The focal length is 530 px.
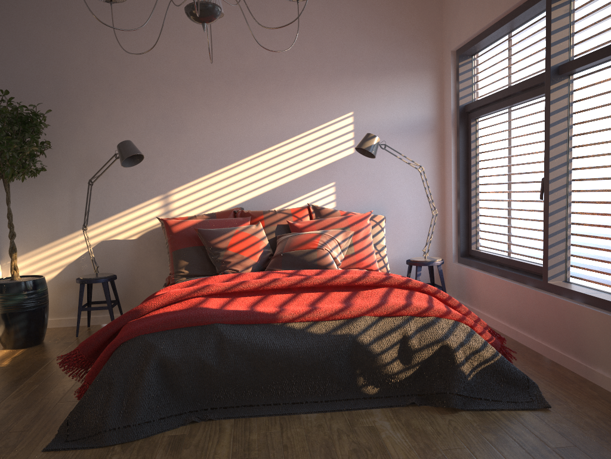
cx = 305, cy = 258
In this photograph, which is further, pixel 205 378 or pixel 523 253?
pixel 523 253

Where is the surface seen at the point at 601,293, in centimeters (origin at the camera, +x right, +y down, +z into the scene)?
(173, 21, 309)

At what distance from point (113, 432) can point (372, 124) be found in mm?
3596

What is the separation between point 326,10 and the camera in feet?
15.8

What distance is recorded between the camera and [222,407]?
276cm

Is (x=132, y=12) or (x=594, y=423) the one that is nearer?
(x=594, y=423)

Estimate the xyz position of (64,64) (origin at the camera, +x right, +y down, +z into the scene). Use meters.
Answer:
(-2.12, -1.71, 4.64)

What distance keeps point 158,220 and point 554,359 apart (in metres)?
3.46

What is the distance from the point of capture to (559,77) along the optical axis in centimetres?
335

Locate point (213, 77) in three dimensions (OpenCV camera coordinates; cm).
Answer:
(-83, -164, 478)

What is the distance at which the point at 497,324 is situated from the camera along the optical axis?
4.13 meters

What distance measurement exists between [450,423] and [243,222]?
261 centimetres

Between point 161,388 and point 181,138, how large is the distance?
9.20ft

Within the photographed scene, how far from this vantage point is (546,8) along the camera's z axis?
11.0 feet

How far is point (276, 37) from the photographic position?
15.7 feet

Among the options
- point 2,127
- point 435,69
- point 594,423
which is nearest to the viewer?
point 594,423

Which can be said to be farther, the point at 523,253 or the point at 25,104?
the point at 25,104

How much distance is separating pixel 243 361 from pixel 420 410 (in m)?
0.94

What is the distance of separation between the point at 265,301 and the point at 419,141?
9.14 feet

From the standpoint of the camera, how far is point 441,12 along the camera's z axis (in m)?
4.93

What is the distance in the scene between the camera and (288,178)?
4.96 metres

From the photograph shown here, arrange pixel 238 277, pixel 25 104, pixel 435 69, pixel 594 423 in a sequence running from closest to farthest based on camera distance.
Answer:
pixel 594 423, pixel 238 277, pixel 25 104, pixel 435 69

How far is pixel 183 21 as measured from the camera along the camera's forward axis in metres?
4.70
